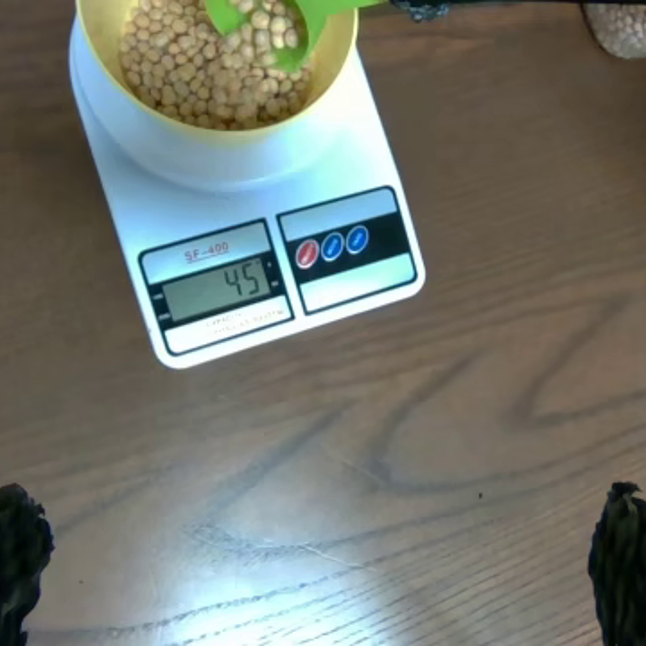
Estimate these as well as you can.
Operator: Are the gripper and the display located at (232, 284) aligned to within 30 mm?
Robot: No
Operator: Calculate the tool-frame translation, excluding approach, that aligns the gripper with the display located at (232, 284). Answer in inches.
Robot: 1.9 in left, 1.7 in down
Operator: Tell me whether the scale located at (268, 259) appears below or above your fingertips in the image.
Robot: Above
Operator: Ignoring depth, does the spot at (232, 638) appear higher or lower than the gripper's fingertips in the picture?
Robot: Lower
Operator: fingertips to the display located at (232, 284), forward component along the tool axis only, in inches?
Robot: 8.3 in
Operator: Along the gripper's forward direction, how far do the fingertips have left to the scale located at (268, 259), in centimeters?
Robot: 22.0 cm
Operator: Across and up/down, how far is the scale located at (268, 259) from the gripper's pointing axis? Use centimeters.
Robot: 3.0 cm left, 3.3 cm down
